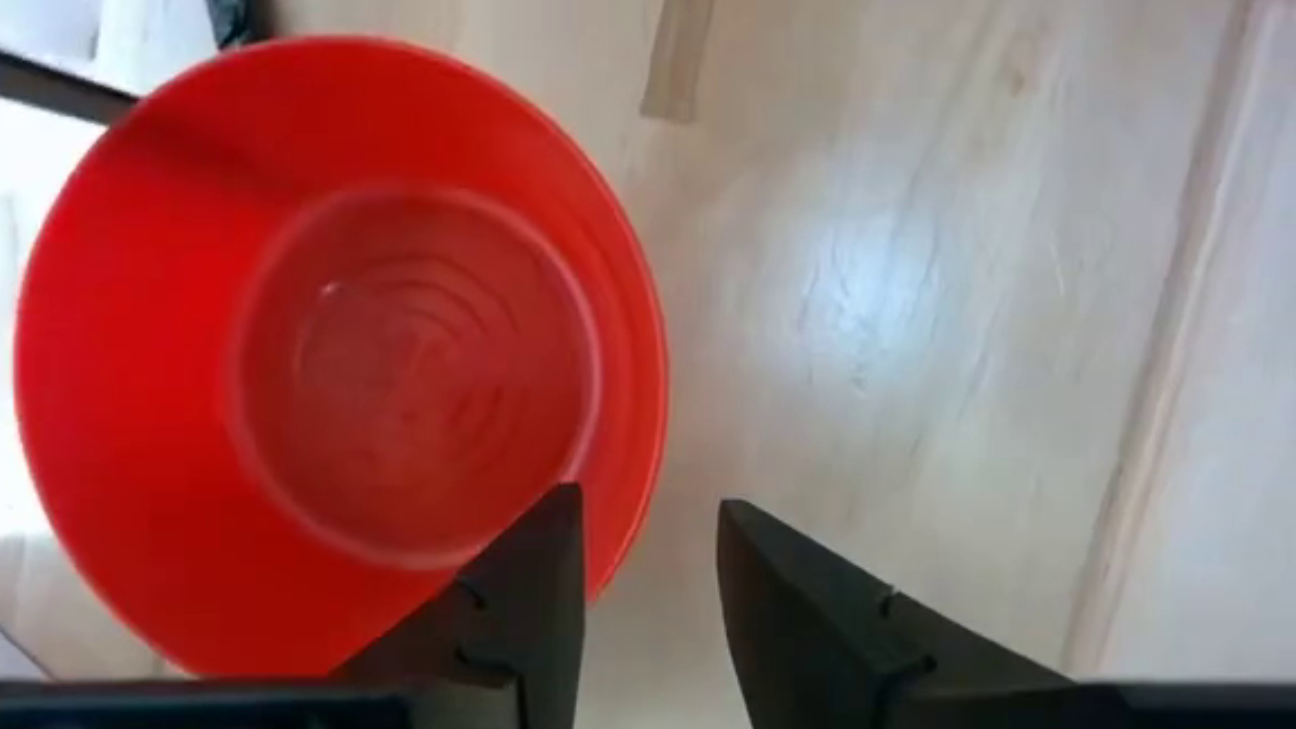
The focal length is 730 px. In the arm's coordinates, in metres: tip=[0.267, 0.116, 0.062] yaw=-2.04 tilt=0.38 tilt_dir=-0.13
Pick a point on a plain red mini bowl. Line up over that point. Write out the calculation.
Plain red mini bowl: at (332, 395)
Going straight down, the gripper lands at: (663, 486)
Offset right in the picture ~ -0.074 m
Offset up in the picture ~ 0.022 m
Picture right, in the arm's axes = (cos(yaw), sin(yaw)) = (cos(-2.04), sin(-2.04)) = (-0.452, -0.892)
Picture up, in the arm's axes = (-sin(yaw), cos(yaw)) = (0.892, -0.452)
Move = offset right * picture right + offset up * picture up = -0.074 * (-0.452, -0.892) + 0.022 * (0.892, -0.452) = (0.053, 0.056) m
Goal = tip + move = (0.267, 0.116) + (0.053, 0.056) = (0.320, 0.172) m
Distance to move = sqrt(0.053**2 + 0.056**2) = 0.077 m
Already lined up (within 0.02 m)? 0.077 >= 0.02, so no
